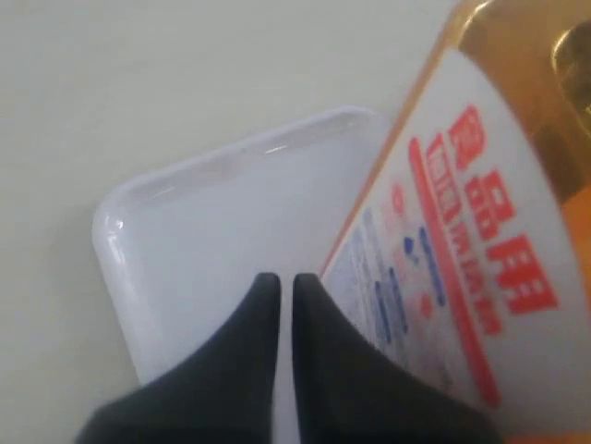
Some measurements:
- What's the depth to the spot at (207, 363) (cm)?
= 7.2
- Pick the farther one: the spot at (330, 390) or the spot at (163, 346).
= spot at (163, 346)
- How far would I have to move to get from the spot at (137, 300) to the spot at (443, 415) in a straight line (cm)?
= 22.0
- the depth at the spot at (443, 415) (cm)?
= 5.7
